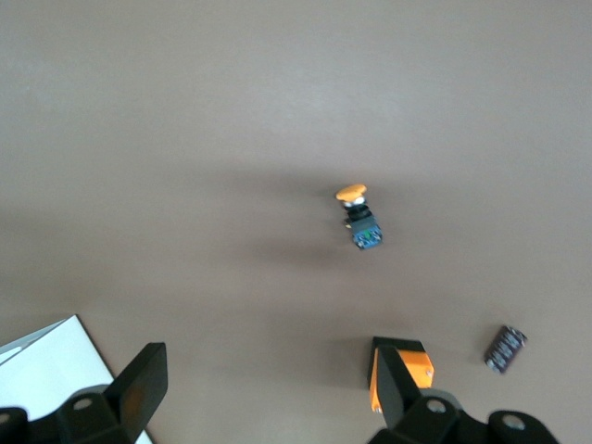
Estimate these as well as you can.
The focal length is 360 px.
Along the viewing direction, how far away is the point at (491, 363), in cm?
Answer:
around 50.1 cm
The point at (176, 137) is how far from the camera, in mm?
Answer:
around 481 mm
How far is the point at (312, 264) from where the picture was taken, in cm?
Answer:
around 50.7 cm
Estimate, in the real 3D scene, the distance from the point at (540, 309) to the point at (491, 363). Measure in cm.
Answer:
around 10.3 cm
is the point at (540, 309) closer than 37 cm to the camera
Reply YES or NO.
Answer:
NO
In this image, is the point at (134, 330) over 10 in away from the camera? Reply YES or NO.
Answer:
YES
